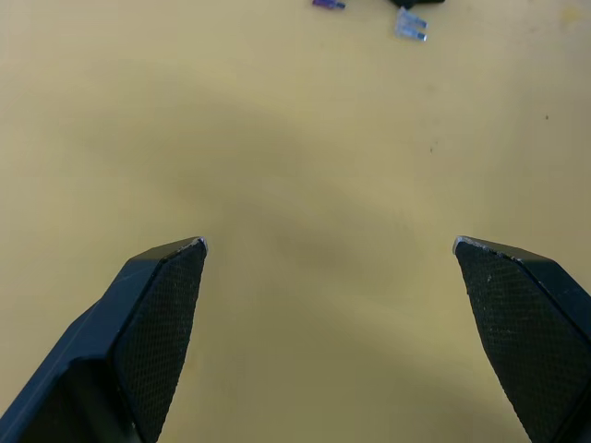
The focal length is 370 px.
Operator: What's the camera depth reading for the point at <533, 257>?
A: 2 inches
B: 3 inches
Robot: B
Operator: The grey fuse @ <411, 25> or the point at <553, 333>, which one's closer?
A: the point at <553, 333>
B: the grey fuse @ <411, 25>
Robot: A
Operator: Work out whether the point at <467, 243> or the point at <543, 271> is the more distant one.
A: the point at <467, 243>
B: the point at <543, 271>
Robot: A
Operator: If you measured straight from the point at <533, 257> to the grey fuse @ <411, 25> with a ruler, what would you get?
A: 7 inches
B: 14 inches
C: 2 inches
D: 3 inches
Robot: A
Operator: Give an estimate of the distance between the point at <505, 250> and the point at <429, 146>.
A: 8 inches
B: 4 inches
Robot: B
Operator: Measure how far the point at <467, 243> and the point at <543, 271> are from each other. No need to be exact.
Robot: 1 inch
